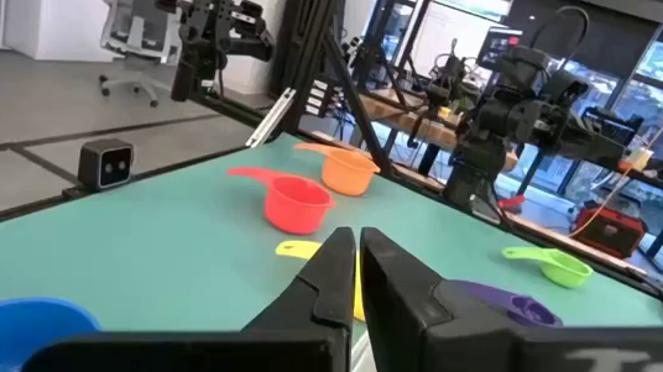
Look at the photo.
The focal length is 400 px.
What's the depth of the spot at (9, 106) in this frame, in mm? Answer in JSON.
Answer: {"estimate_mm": 2532}
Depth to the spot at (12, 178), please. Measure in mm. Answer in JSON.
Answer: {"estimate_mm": 1871}
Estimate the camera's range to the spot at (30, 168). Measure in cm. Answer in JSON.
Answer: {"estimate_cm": 199.1}
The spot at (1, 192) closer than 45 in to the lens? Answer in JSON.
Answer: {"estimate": false}
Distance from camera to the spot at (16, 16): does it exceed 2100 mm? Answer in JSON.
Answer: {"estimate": true}
